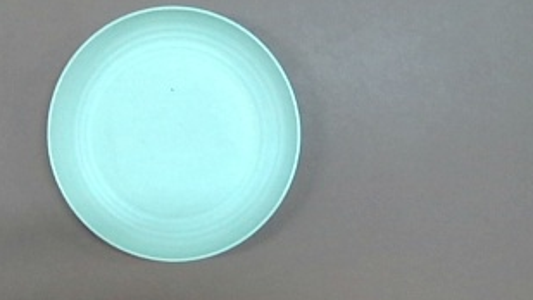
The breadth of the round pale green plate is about 22.5 cm.
